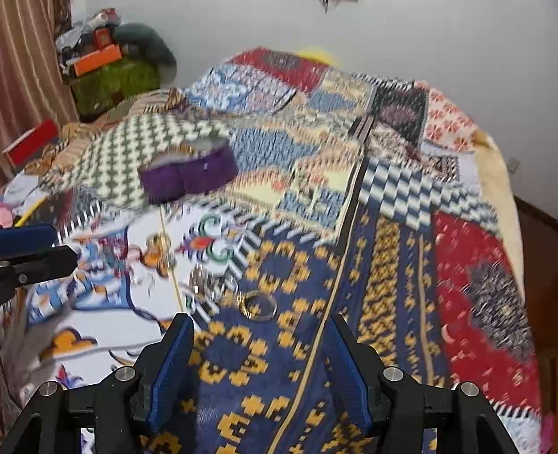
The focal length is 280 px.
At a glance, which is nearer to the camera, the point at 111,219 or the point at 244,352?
the point at 244,352

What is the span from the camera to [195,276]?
0.550 ft

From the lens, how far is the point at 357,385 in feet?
0.225

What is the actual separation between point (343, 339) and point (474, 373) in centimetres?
12.5

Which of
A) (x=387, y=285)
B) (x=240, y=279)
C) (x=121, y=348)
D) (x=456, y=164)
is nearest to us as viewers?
(x=121, y=348)

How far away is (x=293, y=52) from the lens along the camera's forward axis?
1259 mm

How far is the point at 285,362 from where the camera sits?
4.87 inches

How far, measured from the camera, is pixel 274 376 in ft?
0.373

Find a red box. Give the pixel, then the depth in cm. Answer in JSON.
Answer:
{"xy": [31, 140], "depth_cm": 80.2}

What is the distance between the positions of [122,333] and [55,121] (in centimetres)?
194.9

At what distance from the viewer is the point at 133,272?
0.165 metres

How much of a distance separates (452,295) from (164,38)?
1.914m

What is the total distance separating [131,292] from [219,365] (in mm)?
76

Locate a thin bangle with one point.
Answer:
(260, 306)

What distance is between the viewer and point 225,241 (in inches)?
7.59

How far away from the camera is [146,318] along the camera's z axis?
13.5 centimetres

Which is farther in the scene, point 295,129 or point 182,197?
point 295,129

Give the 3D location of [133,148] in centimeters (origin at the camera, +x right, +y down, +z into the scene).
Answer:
(-19.7, -11.3, 33.3)

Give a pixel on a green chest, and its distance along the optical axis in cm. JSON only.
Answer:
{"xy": [113, 82], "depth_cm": 121.1}

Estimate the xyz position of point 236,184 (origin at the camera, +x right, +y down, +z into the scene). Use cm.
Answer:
(-3.7, -3.7, 23.8)
